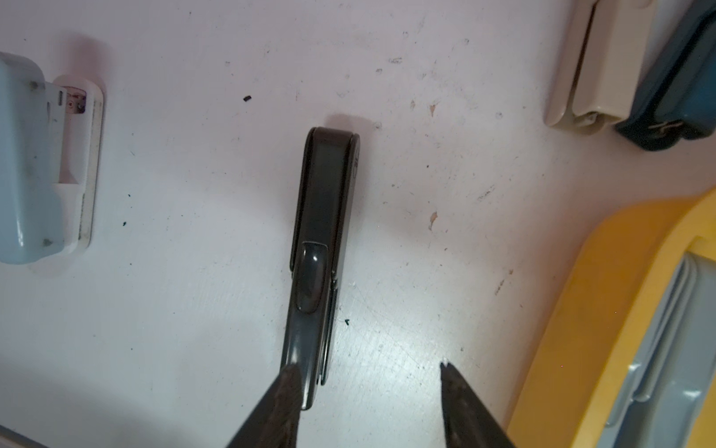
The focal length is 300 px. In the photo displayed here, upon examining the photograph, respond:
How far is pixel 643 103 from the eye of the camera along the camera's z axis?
0.500 feet

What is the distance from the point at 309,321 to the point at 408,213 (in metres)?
0.08

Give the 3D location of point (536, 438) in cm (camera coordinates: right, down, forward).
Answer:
(8.4, 9.5, 14.1)

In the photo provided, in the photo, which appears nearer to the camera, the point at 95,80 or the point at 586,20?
the point at 586,20

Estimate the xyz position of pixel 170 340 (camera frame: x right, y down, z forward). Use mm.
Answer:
(-124, 72, 202)

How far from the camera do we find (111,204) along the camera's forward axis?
0.654ft

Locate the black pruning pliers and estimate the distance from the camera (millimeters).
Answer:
(324, 229), 155 millimeters

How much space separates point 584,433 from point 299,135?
7.55 inches

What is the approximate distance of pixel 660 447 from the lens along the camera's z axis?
0.483ft

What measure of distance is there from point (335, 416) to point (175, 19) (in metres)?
0.26

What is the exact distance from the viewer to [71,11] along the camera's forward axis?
19.3cm

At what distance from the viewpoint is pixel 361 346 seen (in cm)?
19.1

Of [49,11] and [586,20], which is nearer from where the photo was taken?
[586,20]

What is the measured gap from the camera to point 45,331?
21.1 cm

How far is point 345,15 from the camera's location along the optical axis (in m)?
0.18

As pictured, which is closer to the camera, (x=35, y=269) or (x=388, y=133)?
(x=388, y=133)

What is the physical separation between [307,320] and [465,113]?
0.467ft

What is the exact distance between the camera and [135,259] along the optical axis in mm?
200
